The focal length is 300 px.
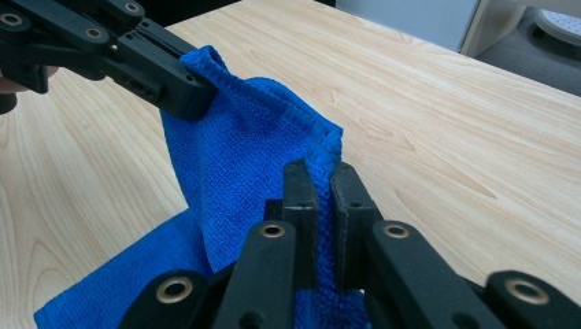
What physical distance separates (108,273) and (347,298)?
0.573 feet

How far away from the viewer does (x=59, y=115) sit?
0.325m

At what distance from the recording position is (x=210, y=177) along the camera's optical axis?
0.118m

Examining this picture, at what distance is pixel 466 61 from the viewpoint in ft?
1.189

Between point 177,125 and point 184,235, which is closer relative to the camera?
point 177,125

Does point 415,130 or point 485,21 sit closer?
point 415,130

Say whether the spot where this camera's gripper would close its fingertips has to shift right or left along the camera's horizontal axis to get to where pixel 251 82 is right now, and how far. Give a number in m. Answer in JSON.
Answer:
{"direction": "left", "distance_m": 0.024}

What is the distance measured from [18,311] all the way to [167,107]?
0.591 feet

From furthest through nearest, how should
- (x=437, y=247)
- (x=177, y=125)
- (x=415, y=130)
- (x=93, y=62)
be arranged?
(x=415, y=130) > (x=437, y=247) > (x=177, y=125) > (x=93, y=62)

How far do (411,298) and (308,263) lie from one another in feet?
0.097

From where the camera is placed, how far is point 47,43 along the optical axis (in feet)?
0.350

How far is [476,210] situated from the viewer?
22.4 centimetres

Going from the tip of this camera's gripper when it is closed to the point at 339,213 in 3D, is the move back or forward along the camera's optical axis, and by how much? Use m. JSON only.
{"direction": "back", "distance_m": 0.036}

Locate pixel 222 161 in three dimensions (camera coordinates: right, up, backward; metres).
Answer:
(-0.028, 0.001, -0.125)

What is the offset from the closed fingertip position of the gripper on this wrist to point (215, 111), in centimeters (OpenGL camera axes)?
(-4.2, 3.0, -2.1)

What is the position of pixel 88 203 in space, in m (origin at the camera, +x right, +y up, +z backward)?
(-0.166, -0.033, -0.244)

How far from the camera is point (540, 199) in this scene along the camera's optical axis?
227 mm

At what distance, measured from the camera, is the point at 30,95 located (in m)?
0.355

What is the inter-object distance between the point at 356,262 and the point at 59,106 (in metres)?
0.396

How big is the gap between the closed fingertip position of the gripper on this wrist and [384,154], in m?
0.172

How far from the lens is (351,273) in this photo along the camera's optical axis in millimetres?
75

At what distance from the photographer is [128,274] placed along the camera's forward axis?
0.189 m

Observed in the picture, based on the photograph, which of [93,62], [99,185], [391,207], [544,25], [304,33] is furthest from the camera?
[544,25]

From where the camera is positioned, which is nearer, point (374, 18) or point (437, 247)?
point (437, 247)

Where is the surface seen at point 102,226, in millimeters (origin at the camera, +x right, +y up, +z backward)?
(-145, -49, -229)

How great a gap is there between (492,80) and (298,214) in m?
0.363

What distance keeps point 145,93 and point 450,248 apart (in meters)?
0.208
